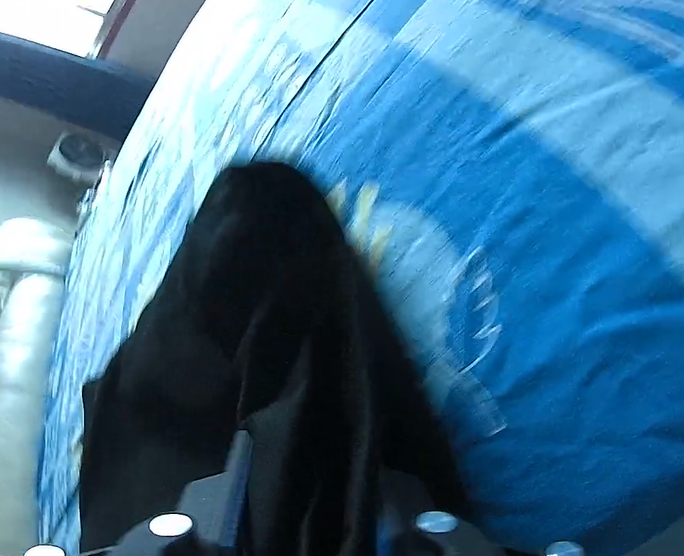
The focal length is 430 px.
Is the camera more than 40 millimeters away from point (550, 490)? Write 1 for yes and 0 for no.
1

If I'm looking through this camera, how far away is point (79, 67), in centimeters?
Somewhere near 224.5 centimeters.

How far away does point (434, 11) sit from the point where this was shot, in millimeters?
I'd say 197 millimeters.

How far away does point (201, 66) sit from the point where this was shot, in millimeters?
It's 671 millimeters away.

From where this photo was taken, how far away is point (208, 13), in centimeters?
Maybe 93.9 centimeters.

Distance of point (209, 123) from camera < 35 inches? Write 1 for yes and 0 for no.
1

